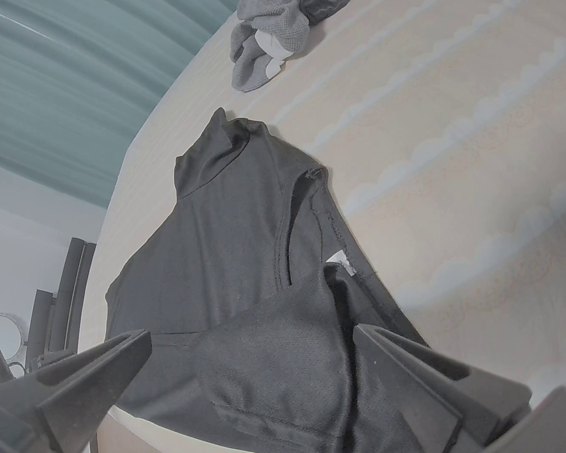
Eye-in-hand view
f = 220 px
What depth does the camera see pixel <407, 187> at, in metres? 0.14
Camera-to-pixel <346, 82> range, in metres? 0.21
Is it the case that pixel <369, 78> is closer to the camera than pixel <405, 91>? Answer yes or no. No.
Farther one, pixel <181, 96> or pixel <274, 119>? pixel <181, 96>
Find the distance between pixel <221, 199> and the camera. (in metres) 0.26
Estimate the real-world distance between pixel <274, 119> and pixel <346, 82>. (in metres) 0.10
